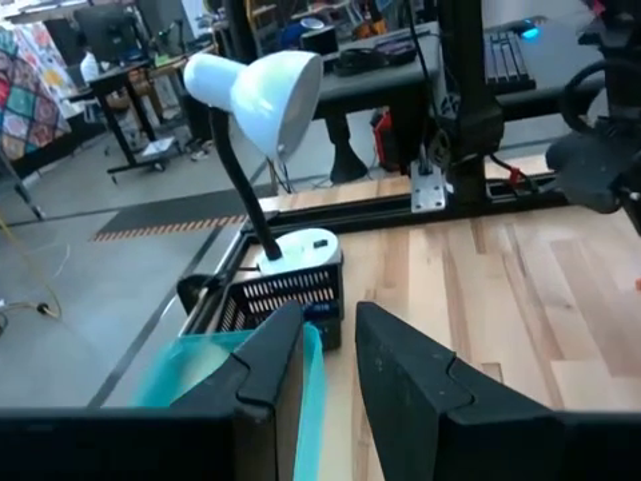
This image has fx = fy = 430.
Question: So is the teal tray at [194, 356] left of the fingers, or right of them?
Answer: Left

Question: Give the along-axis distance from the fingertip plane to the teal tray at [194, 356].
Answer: 0.325 meters

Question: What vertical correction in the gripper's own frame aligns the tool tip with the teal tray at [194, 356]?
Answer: Down: 0.234 meters

